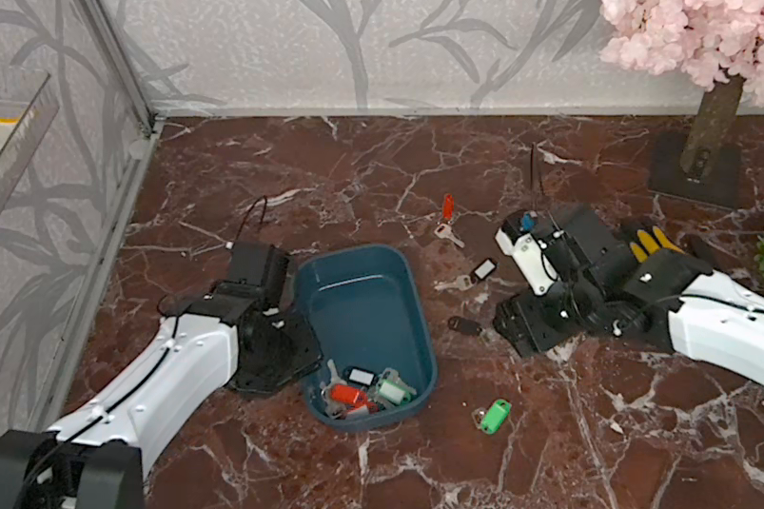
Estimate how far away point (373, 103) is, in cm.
126.3
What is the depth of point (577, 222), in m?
0.65
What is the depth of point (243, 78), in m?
1.22
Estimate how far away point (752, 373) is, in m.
0.54
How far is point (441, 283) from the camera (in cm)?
101.9
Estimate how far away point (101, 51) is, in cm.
111.8
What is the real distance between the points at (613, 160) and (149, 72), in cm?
80.1
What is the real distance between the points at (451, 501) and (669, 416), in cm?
29.7
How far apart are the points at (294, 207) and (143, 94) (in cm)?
36.3
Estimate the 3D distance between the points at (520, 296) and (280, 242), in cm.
46.0
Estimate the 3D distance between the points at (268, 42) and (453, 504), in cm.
76.0
